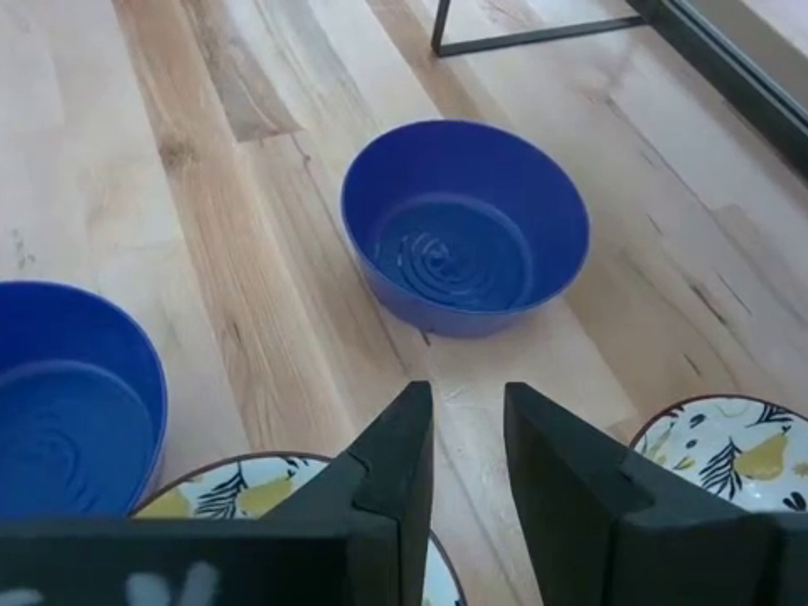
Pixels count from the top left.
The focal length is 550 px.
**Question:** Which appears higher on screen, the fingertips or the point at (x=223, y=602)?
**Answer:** The fingertips.

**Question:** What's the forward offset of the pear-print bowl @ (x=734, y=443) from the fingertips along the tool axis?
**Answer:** 9.1 cm.

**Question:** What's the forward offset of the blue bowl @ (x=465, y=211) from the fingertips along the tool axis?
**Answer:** 21.1 cm.

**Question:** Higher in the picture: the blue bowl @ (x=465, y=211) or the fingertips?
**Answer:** The blue bowl @ (x=465, y=211).

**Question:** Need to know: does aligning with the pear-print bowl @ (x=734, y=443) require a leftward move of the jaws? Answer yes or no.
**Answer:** No.

